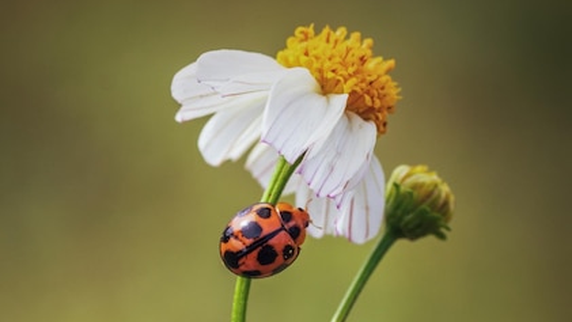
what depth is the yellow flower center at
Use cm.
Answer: Approx. 8.1 cm
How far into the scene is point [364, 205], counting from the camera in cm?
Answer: Approx. 8.6 cm
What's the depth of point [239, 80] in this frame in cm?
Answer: Approx. 7.9 cm
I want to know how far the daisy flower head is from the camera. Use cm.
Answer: Approx. 7.7 cm
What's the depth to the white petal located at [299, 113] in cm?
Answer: Approx. 7.8 cm
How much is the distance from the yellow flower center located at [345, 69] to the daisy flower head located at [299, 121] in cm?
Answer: Approx. 0.7 cm
